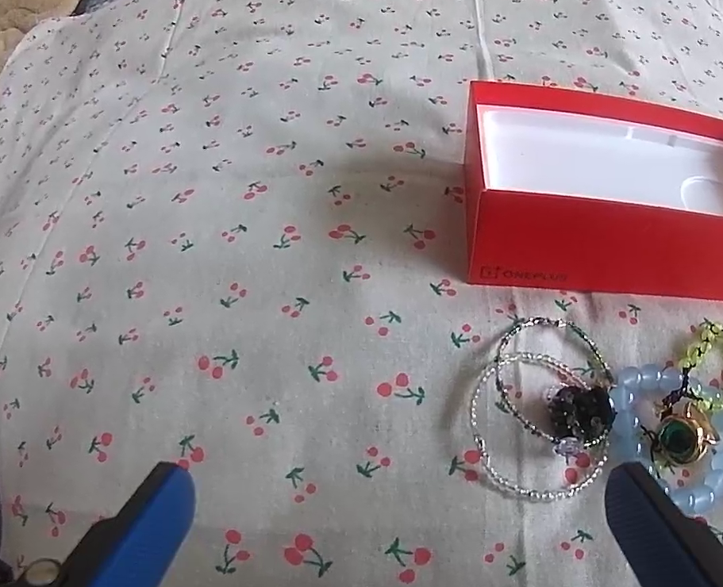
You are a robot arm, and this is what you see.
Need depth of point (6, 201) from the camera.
34.0 centimeters, roughly.
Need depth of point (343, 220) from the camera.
24.9 centimeters, roughly.
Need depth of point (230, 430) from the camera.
18.8 centimeters, roughly.
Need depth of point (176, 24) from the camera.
42.0 centimeters, roughly.
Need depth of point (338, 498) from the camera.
16.8 centimeters, roughly.
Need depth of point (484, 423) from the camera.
18.1 centimeters, roughly.
